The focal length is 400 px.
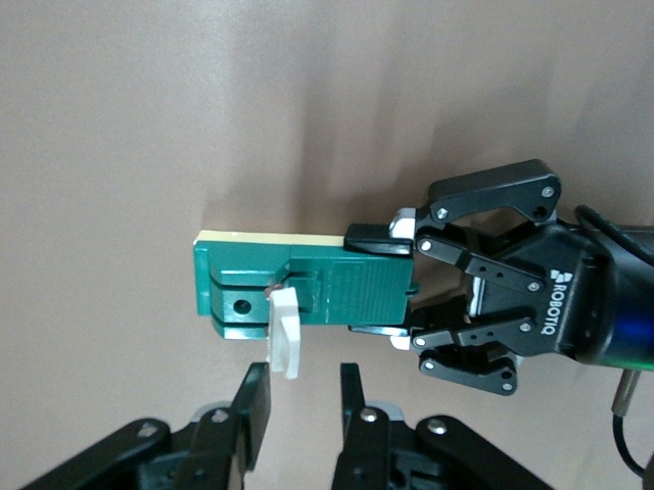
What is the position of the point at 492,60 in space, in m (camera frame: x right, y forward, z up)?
(0.083, 0.201, 0.095)

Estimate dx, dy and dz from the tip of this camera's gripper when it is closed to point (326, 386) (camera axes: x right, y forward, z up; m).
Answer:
(0.009, 0.116, -0.039)

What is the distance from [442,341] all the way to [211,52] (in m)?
0.196

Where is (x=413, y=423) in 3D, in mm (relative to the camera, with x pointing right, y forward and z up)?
(64, 299, -134)

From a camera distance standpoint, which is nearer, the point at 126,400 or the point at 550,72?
the point at 550,72

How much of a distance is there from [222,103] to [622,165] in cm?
22.9

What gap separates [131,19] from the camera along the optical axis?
0.185m

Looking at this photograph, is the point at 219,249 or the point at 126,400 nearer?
the point at 219,249

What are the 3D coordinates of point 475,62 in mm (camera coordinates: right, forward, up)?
(75, 201, 94)

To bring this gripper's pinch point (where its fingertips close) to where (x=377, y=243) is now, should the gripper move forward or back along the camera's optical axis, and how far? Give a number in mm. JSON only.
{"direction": "forward", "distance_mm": 45}

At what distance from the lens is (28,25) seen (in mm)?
184

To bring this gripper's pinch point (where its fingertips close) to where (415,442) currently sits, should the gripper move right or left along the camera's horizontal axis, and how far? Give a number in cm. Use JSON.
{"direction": "right", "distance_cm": 3.5}

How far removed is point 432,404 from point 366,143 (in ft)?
0.653

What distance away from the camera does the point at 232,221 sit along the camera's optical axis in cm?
22.7

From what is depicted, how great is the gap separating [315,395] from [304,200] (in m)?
0.145

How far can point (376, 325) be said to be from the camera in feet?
0.770

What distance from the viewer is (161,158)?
21.1 cm

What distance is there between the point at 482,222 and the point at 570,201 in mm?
54

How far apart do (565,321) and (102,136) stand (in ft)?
0.853

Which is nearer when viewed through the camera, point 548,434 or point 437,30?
point 437,30

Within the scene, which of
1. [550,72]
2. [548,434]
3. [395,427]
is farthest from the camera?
[548,434]

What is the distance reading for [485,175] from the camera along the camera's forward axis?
195 millimetres

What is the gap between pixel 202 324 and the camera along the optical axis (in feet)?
0.831

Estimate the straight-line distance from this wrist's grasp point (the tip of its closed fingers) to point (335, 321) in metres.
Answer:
0.064

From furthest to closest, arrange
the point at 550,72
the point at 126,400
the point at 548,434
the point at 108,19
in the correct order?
the point at 548,434 → the point at 126,400 → the point at 550,72 → the point at 108,19

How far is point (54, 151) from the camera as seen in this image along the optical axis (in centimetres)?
20.6

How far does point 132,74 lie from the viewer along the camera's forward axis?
0.636 feet
